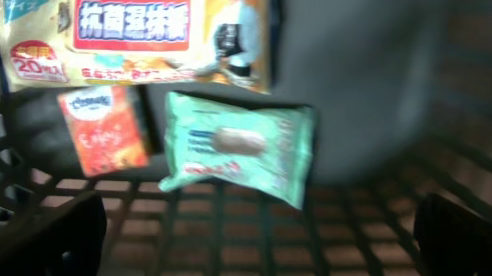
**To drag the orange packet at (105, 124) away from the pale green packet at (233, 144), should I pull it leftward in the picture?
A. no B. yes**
B. yes

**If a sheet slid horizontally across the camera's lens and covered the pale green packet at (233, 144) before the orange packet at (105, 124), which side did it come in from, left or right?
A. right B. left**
A. right

